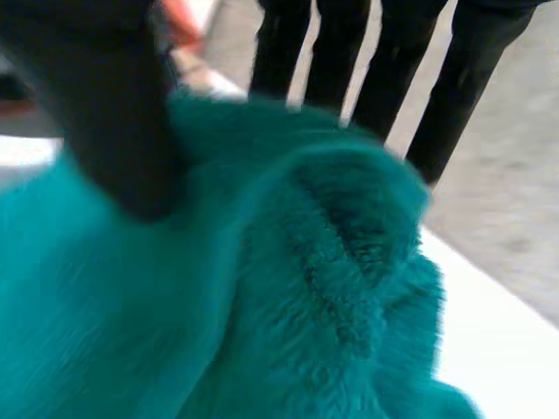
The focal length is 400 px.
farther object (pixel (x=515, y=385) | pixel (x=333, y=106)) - Pixel (x=515, y=385).
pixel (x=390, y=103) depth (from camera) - 14.3 centimetres.
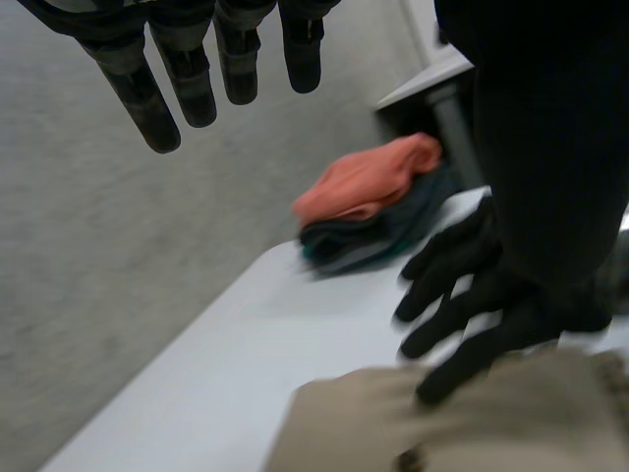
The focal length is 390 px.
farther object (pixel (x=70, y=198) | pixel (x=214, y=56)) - Pixel (x=214, y=56).
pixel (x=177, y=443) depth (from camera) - 42.7 centimetres.
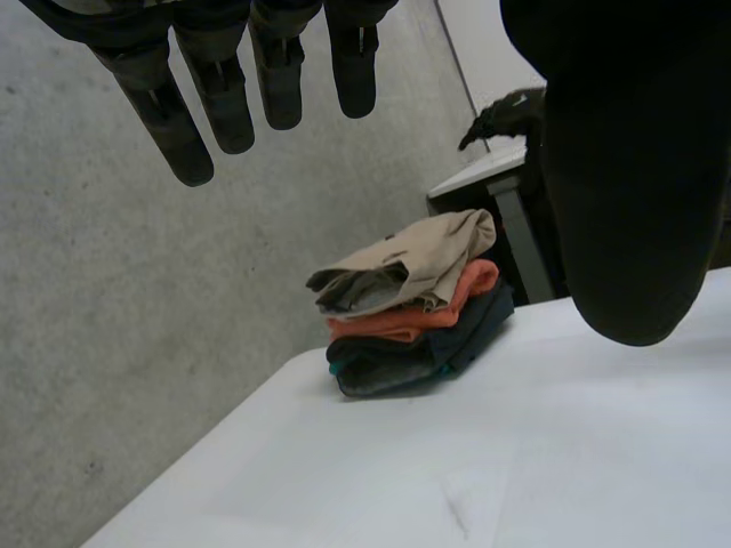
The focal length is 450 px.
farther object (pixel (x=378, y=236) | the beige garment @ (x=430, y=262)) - Pixel (x=378, y=236).
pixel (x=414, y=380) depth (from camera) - 61.7 centimetres.
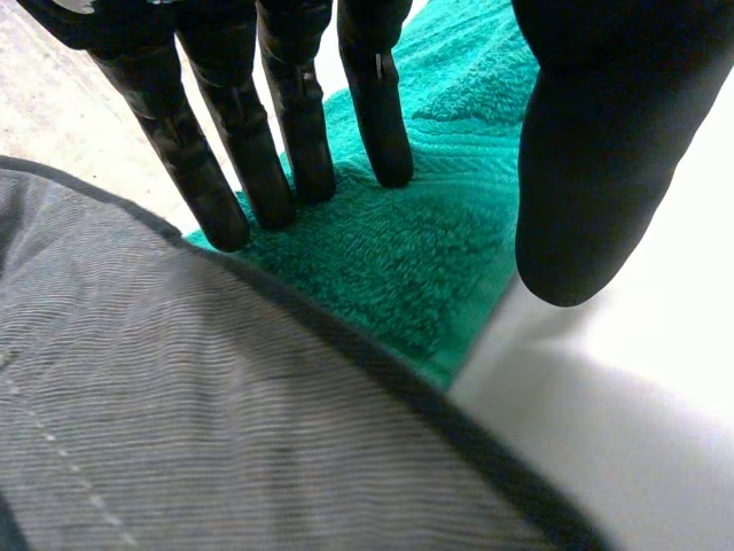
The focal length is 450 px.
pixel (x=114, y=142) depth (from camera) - 52.4 centimetres.
